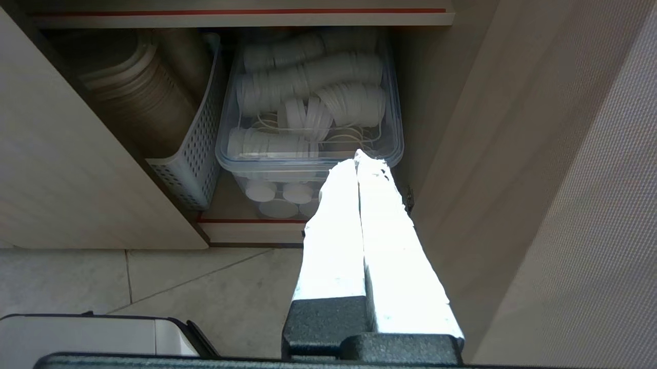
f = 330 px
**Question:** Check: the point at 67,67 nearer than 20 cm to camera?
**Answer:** no

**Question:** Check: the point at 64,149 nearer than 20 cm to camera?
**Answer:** no

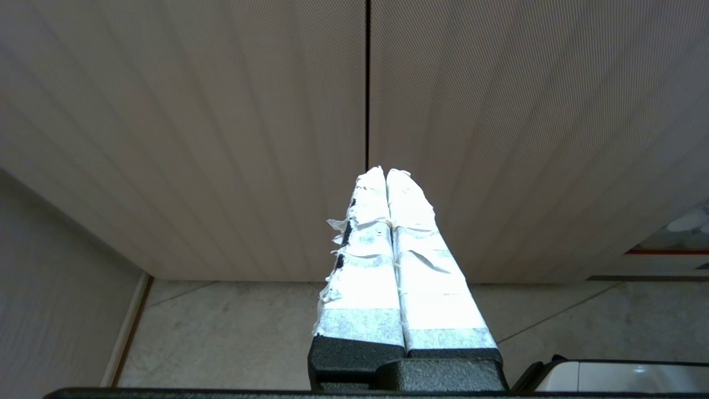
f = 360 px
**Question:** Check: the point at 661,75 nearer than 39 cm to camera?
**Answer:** yes

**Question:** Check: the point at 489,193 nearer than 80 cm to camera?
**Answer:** yes

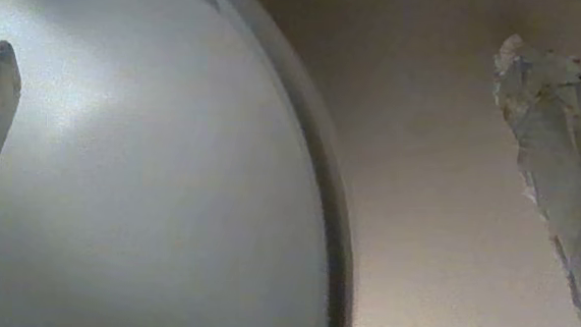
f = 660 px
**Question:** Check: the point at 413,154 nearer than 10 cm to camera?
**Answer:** no

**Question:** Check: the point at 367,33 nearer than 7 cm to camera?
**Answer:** no

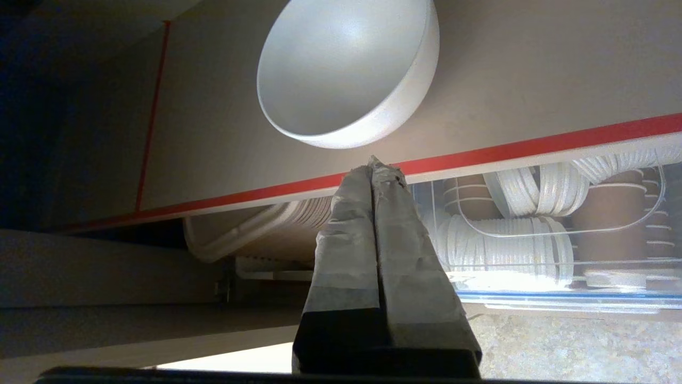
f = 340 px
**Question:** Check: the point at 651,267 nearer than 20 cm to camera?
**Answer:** no

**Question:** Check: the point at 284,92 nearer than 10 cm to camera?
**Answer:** no

